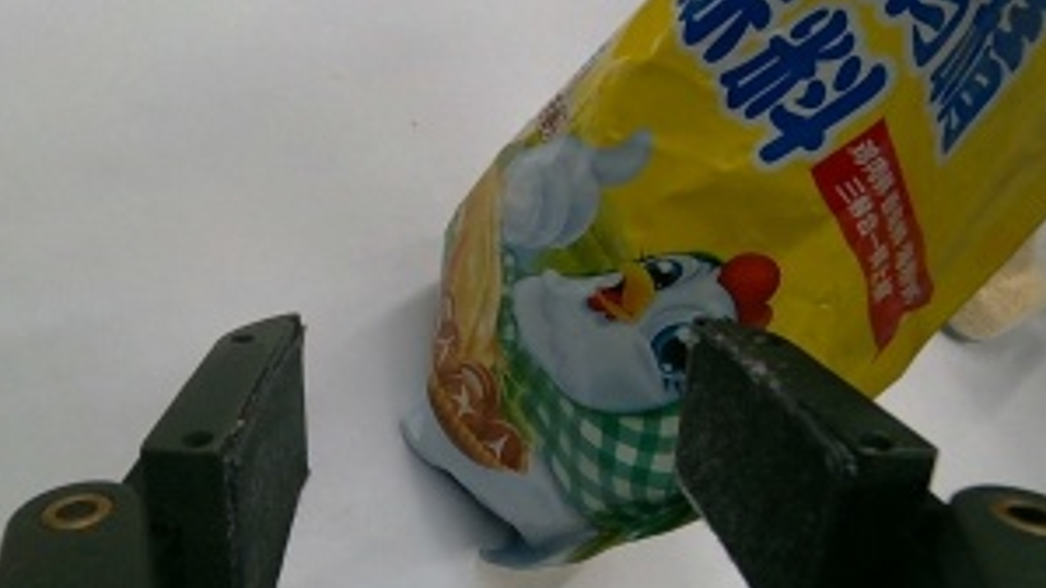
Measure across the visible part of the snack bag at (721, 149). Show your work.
True size ≈ 8.1 cm
Endpoints: (612, 38), (917, 347)
Size in pixels = √((917 - 612)² + (347 - 38)²) = 434 px
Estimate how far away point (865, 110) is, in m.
0.118
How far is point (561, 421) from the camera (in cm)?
15.4
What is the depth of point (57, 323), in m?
0.179
